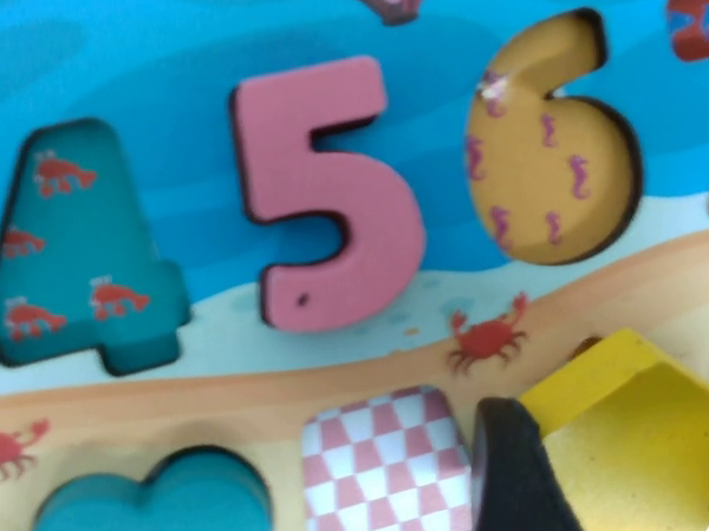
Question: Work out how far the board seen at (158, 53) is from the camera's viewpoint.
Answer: The camera is 11.2 centimeters from the board seen at (158, 53).

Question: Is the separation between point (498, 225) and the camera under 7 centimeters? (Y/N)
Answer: N

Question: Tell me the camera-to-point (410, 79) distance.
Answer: Point (410, 79) sits about 11.8 centimeters away.

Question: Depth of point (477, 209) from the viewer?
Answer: 12.8 centimeters or so.

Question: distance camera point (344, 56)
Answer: The depth is 11.6 centimeters.

